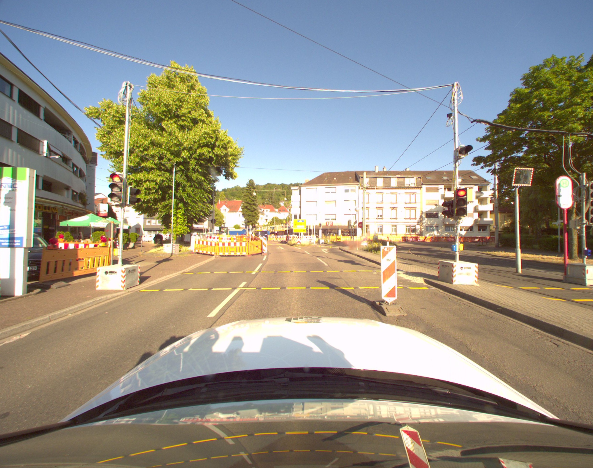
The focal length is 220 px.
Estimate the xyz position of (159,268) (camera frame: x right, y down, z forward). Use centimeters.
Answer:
(-632, 159, 996)

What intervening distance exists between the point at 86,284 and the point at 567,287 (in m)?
14.6

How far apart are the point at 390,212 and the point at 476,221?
17674mm

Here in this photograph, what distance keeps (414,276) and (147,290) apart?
327 inches

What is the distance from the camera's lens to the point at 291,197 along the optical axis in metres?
51.3

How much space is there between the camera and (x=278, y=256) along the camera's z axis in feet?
50.0

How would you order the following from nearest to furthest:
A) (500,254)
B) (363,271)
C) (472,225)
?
(363,271) < (500,254) < (472,225)

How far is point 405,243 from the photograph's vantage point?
3669 centimetres

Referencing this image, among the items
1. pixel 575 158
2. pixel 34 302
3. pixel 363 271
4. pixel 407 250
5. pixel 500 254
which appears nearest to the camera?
pixel 34 302

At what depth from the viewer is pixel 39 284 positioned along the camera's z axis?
621 centimetres

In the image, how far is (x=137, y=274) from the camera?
6.81 m

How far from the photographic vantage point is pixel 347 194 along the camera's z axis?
4808 centimetres

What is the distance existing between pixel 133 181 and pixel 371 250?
56.8 ft

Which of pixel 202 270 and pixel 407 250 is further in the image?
pixel 407 250

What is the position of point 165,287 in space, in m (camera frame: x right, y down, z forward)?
(-3.99, 1.60, 6.52)

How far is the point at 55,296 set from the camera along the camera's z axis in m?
5.35

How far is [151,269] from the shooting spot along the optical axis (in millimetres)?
9674

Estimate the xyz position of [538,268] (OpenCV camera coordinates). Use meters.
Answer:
(11.76, 1.73, 10.96)

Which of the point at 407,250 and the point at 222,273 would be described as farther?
the point at 407,250

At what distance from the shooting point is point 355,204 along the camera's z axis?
4793cm

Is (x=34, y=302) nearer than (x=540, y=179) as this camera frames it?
Yes

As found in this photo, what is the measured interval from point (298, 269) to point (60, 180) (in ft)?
78.3

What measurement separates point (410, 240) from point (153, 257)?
39984mm
